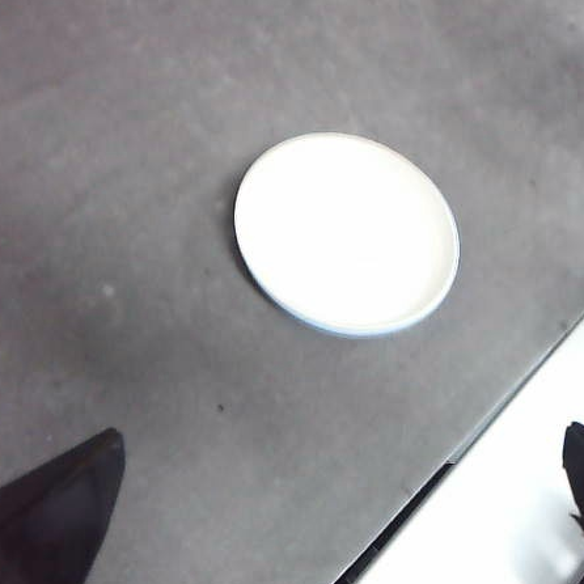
**I need to line up with the white plate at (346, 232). How far sideways (mm)? No need to be exact.**
left by 1

**How far forward until the jaws are level with the white plate (mm)? No need to be exact.**
435

